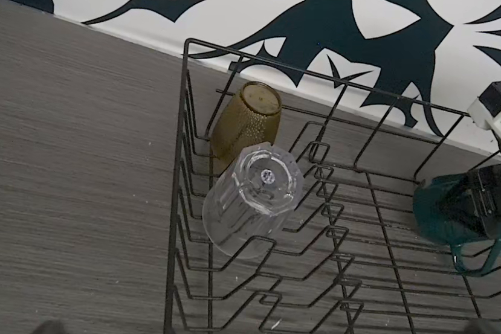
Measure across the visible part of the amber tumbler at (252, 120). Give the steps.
True span: about 12.0 cm
Edges: (214, 175), (274, 90)
Span in pixels = sqrt((274 - 214)^2 + (175 - 90)^2) = 104 px
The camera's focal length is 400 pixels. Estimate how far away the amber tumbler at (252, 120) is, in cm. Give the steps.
Depth = focal length * true span / span in pixels = 400 * 12.0 / 104 = 46.2 cm
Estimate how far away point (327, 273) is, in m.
0.466
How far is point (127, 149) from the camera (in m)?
0.466
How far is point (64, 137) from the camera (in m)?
0.445
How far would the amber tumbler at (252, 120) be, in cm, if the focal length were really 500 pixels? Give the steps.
Depth = focal length * true span / span in pixels = 500 * 12.0 / 104 = 57.7 cm
